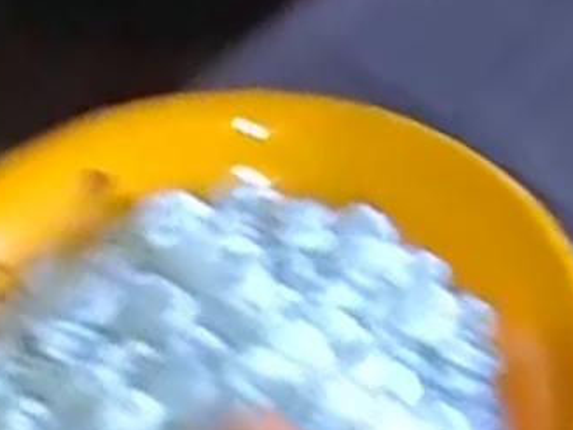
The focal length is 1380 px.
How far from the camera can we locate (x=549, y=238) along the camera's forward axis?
466 millimetres

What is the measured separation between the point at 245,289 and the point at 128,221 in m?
0.07

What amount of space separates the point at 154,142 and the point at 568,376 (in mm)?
185

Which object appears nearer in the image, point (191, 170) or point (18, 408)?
point (18, 408)

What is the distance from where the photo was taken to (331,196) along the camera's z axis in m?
0.51

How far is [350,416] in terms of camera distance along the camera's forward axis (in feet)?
1.38

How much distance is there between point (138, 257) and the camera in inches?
19.47

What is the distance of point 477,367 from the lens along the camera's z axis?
45.5 centimetres

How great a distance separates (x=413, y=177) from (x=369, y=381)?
0.09 metres

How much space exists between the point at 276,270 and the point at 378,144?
61 mm

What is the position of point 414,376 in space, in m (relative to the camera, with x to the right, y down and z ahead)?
(0.042, 0.053, 0.446)

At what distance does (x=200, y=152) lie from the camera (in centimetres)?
52.4

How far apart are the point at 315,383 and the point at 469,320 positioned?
6.6 cm

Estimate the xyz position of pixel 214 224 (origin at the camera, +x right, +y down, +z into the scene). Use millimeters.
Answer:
(-26, 4, 506)

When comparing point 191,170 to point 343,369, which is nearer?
point 343,369

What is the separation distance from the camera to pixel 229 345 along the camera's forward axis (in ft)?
1.47

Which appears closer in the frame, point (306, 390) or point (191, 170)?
point (306, 390)

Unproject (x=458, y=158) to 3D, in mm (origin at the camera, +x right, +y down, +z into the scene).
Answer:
(61, -20, 489)

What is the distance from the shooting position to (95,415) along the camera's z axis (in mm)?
429

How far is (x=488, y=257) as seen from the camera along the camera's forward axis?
476 mm

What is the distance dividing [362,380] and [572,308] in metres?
0.07
